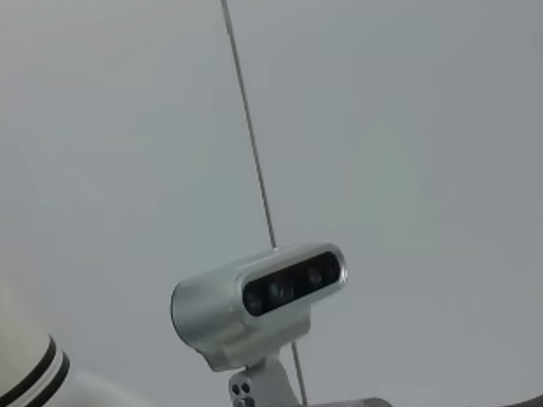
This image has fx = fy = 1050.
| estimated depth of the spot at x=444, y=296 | 0.90 m. |
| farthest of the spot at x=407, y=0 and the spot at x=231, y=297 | The spot at x=407, y=0. |
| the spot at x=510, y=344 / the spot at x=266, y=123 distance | 0.29 m. |
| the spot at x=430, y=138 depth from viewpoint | 0.90 m. |
